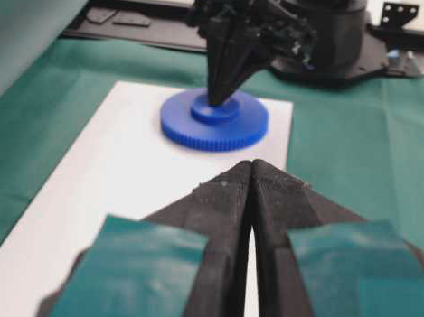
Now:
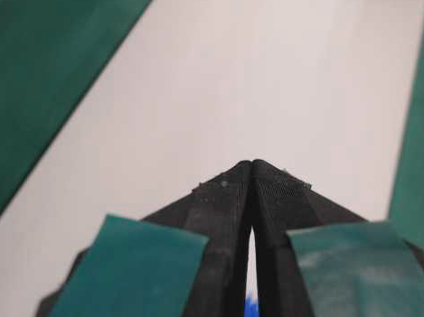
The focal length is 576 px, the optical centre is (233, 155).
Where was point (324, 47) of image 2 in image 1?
hidden
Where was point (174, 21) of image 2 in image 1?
[63, 202]
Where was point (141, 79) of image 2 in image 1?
[33, 254]
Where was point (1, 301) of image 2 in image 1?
out of view
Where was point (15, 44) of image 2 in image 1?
out of view
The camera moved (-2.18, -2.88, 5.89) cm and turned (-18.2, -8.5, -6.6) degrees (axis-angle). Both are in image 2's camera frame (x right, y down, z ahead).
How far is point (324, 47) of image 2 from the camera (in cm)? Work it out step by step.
Same point in image 1: hidden, so can't triangulate
Estimated depth ≈ 41.8 cm
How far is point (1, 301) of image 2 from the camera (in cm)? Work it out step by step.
Same point in image 1: out of view, so can't triangulate
Estimated depth ≈ 28.2 cm
